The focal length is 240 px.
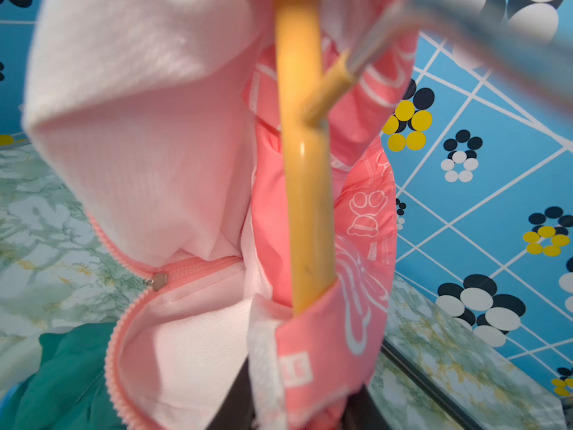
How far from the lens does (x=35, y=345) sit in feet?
0.77

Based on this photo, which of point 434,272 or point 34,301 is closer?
point 34,301

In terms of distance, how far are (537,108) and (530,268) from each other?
0.26m

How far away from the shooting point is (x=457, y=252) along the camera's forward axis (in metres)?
0.48

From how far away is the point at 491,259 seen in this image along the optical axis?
44.9 centimetres

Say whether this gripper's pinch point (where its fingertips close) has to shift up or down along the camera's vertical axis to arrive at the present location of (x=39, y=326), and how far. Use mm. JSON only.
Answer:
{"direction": "down", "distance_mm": 81}

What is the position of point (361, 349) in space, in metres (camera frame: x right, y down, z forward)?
(0.023, 0.038, 0.074)

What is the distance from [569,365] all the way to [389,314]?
34.4 centimetres

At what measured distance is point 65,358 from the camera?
7.64 inches

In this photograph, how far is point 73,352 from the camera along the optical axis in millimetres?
198

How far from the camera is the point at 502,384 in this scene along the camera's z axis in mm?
463

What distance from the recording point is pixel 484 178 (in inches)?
15.81

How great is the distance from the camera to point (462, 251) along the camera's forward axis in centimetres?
47.3

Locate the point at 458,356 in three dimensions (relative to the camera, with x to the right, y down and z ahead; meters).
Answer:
(0.341, 0.261, 0.473)

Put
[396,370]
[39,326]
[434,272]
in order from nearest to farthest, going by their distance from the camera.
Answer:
[39,326] → [396,370] → [434,272]

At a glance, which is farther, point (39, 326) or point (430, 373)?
point (430, 373)

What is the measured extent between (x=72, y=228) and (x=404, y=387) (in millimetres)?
608

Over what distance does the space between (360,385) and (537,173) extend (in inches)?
18.93

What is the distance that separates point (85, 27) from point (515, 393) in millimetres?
728

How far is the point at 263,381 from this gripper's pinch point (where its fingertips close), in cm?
3.7

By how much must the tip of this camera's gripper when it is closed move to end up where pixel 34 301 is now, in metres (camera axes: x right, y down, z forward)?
(-0.339, 0.057, 0.230)

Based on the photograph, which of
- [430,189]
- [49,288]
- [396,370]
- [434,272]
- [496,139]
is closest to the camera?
[49,288]

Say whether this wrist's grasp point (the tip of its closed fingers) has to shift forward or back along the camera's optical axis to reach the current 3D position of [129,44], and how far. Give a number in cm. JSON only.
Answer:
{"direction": "back", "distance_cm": 4.2}

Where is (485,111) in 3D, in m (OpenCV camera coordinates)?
(0.309, -0.149, 0.363)

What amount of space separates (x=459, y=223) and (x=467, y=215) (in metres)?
0.02

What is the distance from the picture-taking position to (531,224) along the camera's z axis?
1.286ft
